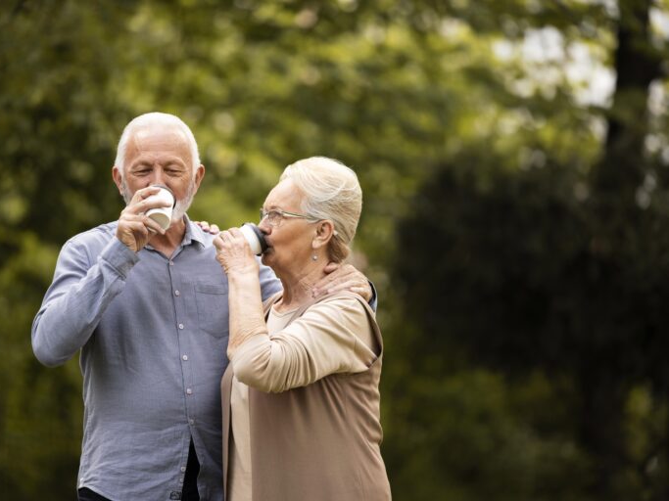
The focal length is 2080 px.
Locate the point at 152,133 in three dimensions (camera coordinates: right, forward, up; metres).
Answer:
(-0.52, 5.95, 0.34)

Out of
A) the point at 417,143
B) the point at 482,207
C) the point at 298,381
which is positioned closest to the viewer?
the point at 298,381

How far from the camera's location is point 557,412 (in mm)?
16864

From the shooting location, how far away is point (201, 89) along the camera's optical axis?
17.5 m

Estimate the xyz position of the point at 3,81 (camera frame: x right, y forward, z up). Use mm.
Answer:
(-2045, 12838, 1044)

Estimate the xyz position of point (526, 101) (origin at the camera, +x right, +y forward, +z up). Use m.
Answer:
(1.43, 15.42, 1.11)

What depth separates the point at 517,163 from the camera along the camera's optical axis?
600 inches

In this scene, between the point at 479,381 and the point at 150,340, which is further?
the point at 479,381

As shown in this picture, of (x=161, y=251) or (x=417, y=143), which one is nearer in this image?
(x=161, y=251)

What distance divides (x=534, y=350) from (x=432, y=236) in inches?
46.6

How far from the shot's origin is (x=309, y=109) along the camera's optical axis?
16821mm

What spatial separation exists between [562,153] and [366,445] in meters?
9.71

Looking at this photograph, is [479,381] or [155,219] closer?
[155,219]

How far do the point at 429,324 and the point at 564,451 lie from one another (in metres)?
1.50

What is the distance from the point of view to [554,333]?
48.3 feet

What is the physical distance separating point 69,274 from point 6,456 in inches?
408

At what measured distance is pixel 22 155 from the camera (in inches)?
553

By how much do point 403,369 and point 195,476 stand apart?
11.6 meters

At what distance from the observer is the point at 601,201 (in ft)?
46.1

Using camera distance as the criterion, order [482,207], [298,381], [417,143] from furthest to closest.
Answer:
1. [417,143]
2. [482,207]
3. [298,381]

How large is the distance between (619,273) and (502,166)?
158cm

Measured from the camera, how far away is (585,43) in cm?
1610

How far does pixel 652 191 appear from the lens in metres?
13.9
